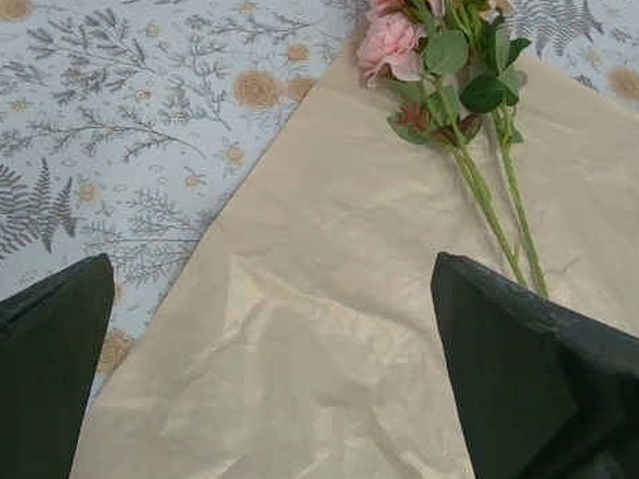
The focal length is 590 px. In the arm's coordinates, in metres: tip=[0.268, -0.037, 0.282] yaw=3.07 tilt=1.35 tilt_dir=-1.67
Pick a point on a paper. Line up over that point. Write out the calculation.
Paper: at (275, 407)
Going straight down, the gripper lands at: (221, 405)
Offset right in the image ≈ 0.034 m
Offset up in the image ≈ -0.001 m
Image right, in the arm's axes = (cos(yaw), sin(yaw)) = (cos(3.07), sin(3.07)) = (-0.997, 0.072)
Image up, in the arm's axes = (-sin(yaw), cos(yaw)) = (-0.072, -0.997)
Move = offset right × image right + offset up × image up = 0.034 × (-0.997, 0.072) + (-0.001) × (-0.072, -0.997) = (-0.034, 0.003) m
Target = tip + move = (0.268, -0.037) + (-0.034, 0.003) = (0.234, -0.034) m
Distance to move = √((-0.034)² + 0.003²) = 0.034 m
Lined up before the move (within 0.02 m)? 0.034 ≥ 0.02, so no
